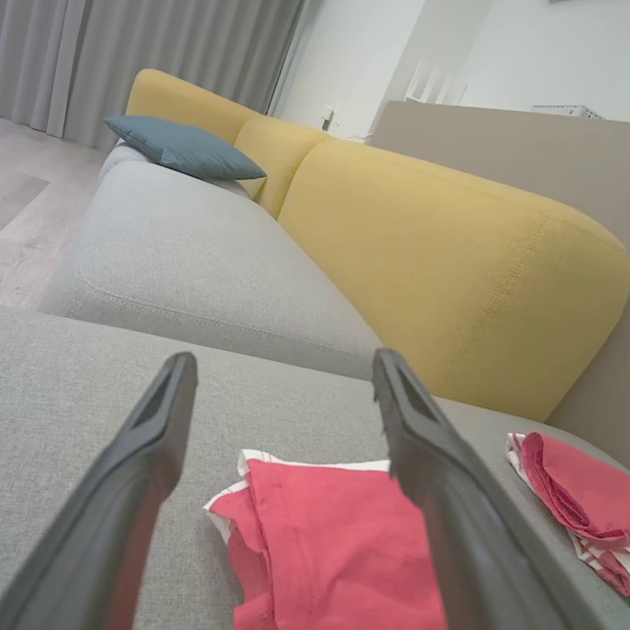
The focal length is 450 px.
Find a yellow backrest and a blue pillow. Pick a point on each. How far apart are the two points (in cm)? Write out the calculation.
Yellow backrest: pixel (483, 275), depth ~ 71.8 cm
Blue pillow: pixel (185, 149), depth ~ 162.1 cm
Difference in the image plane ~ 87.5 cm
Depth difference = 162.1 - 71.8 = 90.3 cm
Distance = sqrt(difference in the image plane**2 + depth difference**2) = sqrt(87.5**2 + 90.3**2) = 125.7 cm
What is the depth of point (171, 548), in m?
0.240
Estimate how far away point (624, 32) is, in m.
1.222
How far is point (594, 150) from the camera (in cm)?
92.3
